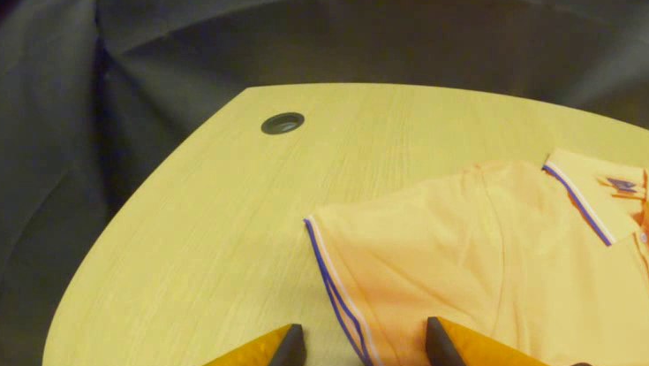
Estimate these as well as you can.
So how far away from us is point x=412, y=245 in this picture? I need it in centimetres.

18.6 cm

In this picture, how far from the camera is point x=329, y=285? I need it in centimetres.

17.0 cm

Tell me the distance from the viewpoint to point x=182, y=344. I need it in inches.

5.6 in

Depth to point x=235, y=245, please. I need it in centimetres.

21.3 cm

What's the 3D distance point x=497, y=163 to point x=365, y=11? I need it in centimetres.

32.3 cm

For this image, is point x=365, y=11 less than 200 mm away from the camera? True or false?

false

